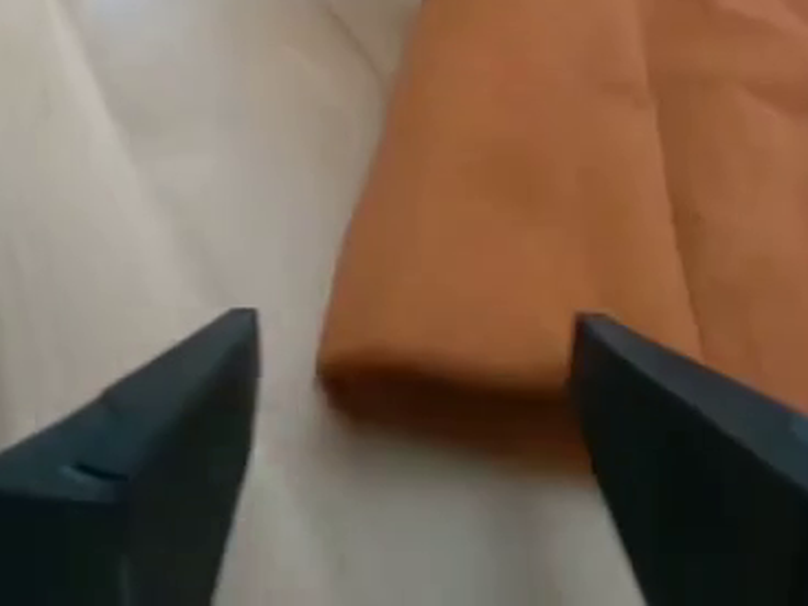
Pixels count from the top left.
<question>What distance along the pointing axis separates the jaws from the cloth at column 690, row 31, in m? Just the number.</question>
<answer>0.120</answer>
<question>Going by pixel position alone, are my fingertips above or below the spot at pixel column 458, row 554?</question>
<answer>above</answer>
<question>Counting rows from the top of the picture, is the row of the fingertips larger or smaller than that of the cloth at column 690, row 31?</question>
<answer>larger</answer>
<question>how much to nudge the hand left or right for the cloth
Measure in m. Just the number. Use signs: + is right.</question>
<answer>+0.088</answer>
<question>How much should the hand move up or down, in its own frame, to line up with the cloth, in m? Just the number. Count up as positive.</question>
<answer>+0.032</answer>
